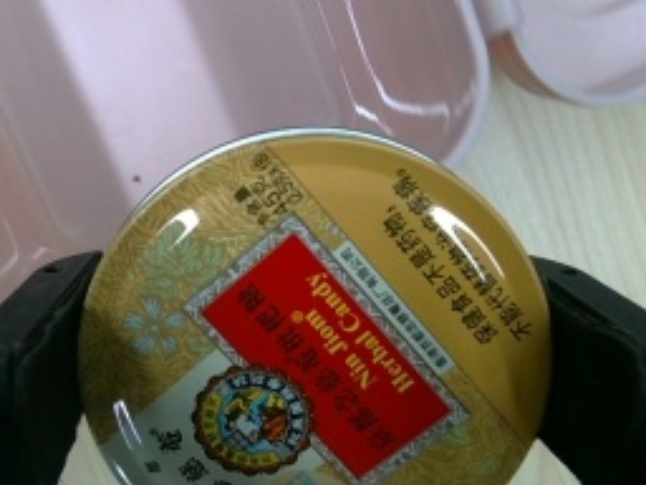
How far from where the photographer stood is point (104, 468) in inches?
10.13

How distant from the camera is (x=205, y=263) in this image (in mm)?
70

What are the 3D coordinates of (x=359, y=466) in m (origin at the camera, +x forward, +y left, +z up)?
(0.077, -0.005, -0.031)

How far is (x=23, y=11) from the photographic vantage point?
0.719 ft

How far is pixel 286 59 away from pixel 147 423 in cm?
19.6

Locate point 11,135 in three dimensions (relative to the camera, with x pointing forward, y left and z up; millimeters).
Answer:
(226, 137, 48)

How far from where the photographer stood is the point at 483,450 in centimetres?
7.9

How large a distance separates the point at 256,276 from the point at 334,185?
0.015m

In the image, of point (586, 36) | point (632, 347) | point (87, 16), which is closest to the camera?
point (632, 347)

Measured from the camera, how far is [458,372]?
0.077 m

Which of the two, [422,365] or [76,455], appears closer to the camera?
[422,365]

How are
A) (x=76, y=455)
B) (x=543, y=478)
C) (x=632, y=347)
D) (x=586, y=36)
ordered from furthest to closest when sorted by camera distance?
(x=543, y=478) > (x=76, y=455) > (x=586, y=36) > (x=632, y=347)

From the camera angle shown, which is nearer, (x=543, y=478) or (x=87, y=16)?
(x=87, y=16)

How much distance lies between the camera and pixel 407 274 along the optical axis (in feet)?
0.241

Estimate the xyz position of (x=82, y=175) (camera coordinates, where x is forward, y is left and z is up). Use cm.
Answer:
(23.3, 10.7, 3.0)

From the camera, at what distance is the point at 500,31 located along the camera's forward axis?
0.126 m

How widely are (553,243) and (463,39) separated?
0.573 ft

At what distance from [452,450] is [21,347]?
5.9 centimetres

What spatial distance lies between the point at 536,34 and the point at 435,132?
113 millimetres

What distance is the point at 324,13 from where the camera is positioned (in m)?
0.239

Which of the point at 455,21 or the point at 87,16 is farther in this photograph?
the point at 87,16

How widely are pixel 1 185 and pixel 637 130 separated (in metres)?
0.292

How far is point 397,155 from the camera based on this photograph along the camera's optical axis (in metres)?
0.071
